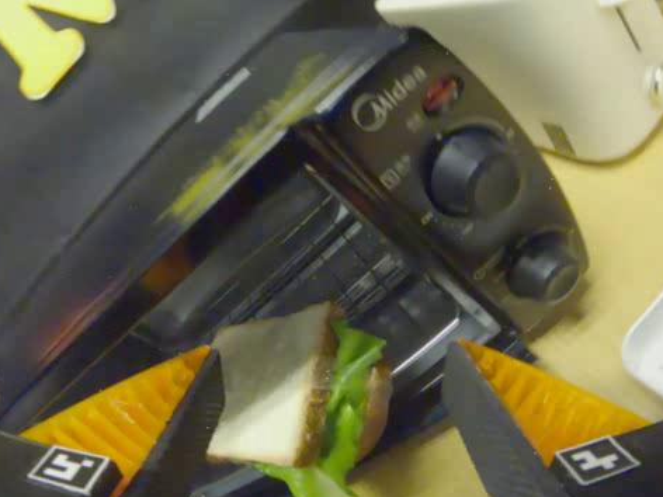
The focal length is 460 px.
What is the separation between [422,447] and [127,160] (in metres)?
0.486

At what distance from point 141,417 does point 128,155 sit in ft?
1.624

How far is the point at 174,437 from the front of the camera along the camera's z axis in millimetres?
98

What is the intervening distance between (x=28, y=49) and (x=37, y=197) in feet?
0.738

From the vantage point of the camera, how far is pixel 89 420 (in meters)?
0.095

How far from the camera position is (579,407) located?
0.099m

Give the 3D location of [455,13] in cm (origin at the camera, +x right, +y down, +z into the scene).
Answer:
(8.3, -16.7, 24.4)

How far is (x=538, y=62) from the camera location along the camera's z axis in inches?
9.20

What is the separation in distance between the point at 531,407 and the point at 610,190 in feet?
0.733

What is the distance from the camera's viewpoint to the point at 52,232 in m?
0.527

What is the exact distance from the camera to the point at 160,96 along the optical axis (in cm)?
49.3

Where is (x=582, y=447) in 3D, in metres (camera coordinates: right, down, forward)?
(0.053, 0.051, 0.077)

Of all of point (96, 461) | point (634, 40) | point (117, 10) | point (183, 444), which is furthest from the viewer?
point (117, 10)

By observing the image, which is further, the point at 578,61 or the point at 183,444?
the point at 578,61

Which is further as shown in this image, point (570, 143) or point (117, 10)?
point (117, 10)

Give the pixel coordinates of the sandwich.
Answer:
(288, 392)

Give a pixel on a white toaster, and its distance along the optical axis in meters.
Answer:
[548,32], 0.207 meters

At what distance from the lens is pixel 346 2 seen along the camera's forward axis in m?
0.481

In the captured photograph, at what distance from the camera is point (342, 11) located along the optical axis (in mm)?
485
